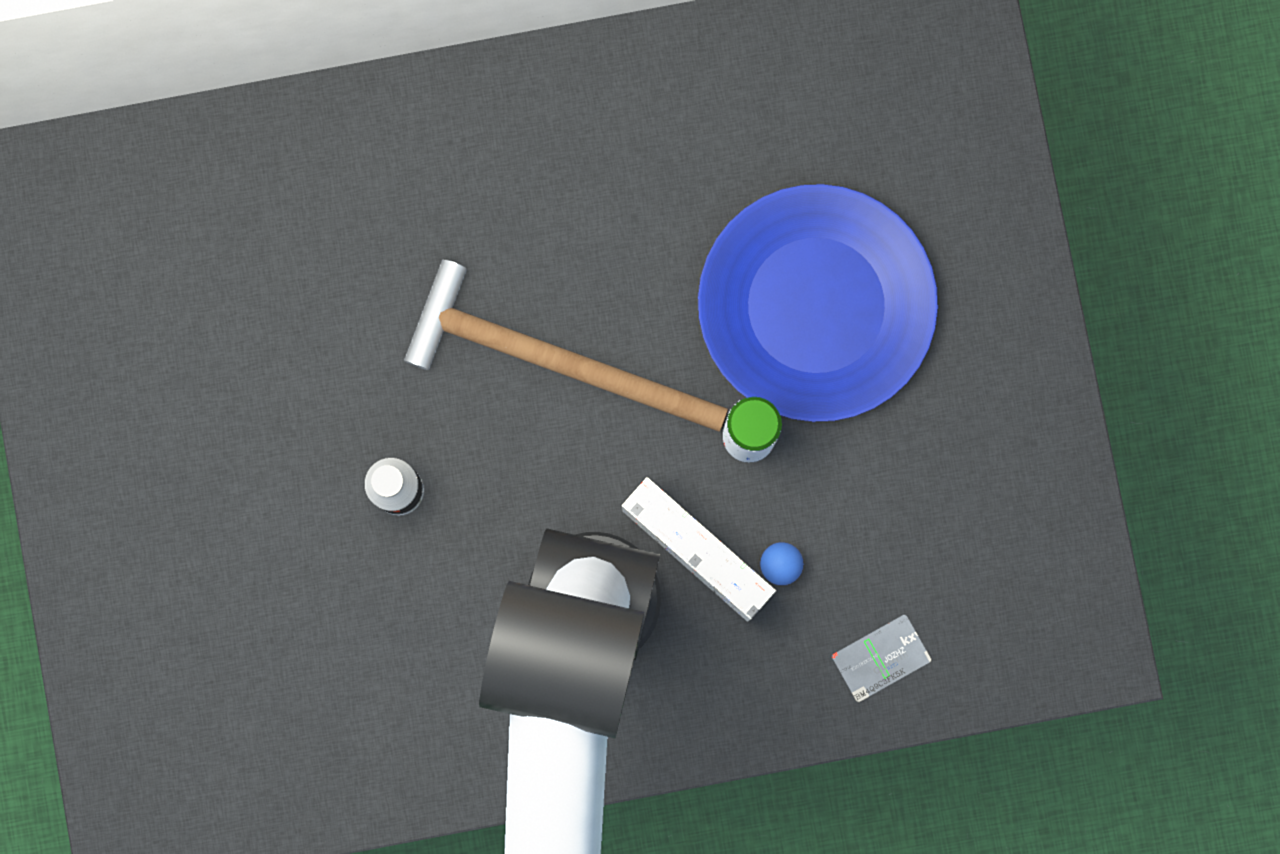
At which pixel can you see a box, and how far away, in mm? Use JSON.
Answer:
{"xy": [697, 549], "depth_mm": 2541}

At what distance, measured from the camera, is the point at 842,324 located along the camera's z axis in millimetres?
2645

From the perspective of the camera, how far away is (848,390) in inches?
103.53

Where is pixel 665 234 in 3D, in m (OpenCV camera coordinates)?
(0.026, -0.197, 2.659)

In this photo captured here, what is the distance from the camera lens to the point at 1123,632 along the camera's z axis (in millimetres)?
2618

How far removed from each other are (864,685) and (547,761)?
628 millimetres

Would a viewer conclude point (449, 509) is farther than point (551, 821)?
Yes

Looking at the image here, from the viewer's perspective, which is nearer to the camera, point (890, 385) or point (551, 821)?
point (551, 821)

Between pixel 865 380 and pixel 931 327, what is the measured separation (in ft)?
0.280

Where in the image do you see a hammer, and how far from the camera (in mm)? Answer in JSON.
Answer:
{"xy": [542, 354], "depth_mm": 2621}

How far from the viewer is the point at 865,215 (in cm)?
264.3

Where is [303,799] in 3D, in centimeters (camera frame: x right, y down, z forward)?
(-33.7, 37.3, 260.3)

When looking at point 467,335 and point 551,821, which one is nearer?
point 551,821

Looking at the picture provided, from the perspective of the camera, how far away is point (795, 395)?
8.623ft

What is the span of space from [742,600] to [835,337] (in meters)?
0.298

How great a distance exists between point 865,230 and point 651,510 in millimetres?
371

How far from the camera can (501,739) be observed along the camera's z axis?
102.69 inches

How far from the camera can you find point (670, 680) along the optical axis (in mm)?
2614

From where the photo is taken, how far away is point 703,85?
267.4 cm
